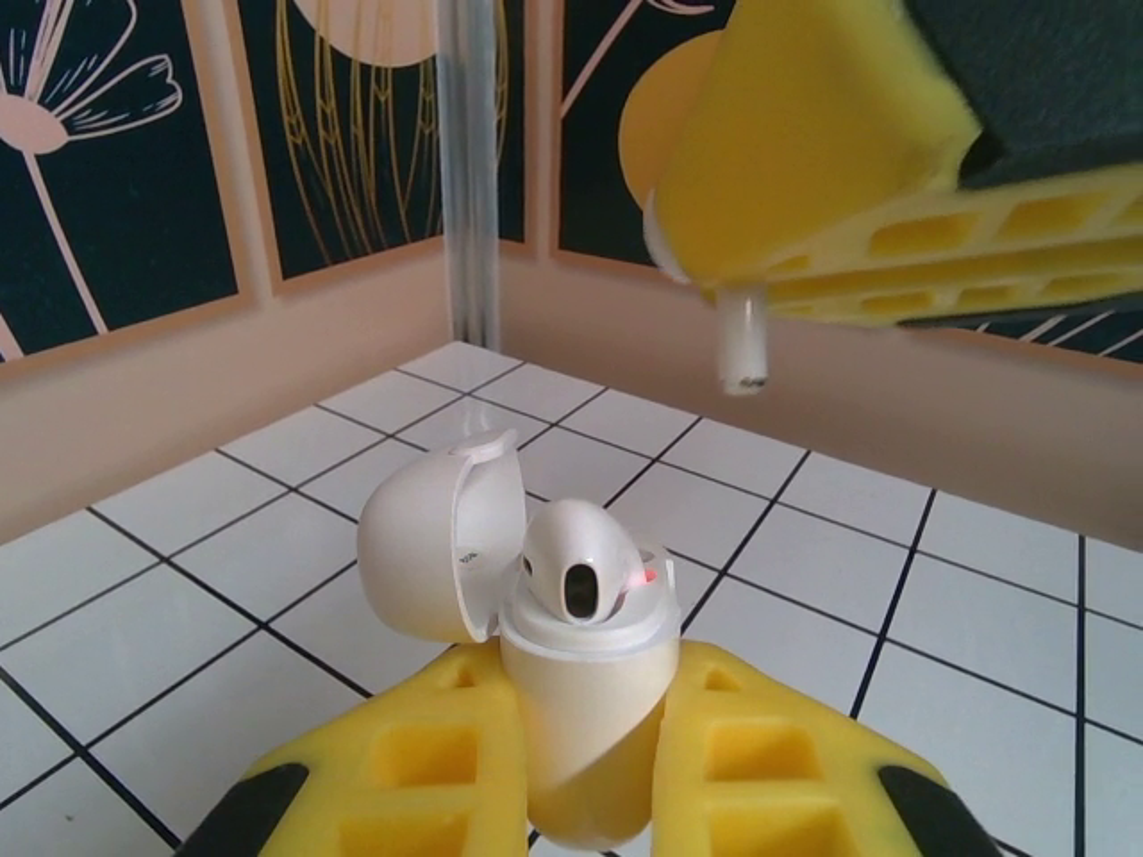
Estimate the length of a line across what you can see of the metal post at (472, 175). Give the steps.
True span ≈ 5.7 cm
Opposite edges: (441, 175), (496, 175)
Span in pixels = 496 - 441 = 55 px
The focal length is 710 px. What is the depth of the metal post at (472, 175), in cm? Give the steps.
Depth = focal length · true span / span in pixels = 710 · 5.7 / 55 = 73.6 cm
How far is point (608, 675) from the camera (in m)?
0.07
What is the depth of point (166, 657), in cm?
38.2
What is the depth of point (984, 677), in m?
0.39
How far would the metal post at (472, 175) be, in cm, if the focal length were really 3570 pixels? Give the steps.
Depth = focal length · true span / span in pixels = 3570 · 5.7 / 55 = 370.0 cm
